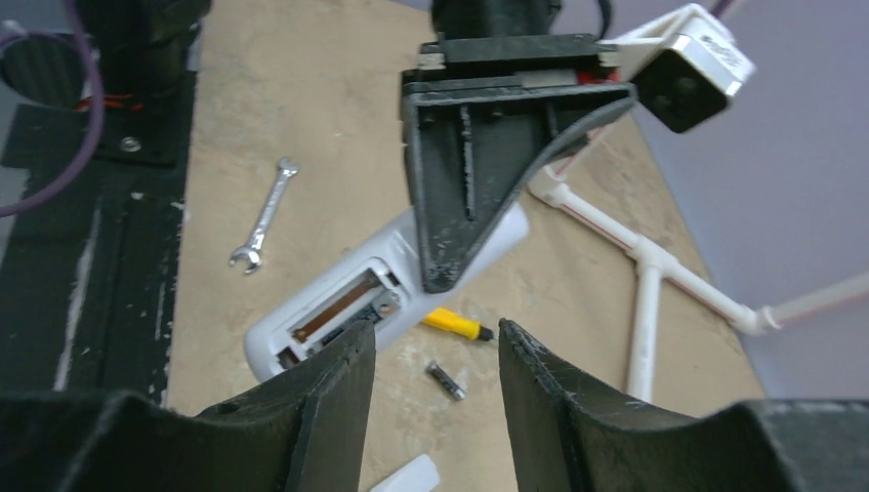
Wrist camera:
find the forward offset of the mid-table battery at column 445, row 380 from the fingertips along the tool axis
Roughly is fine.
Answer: Roughly 11cm.
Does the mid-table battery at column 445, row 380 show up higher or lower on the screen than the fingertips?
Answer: Lower.
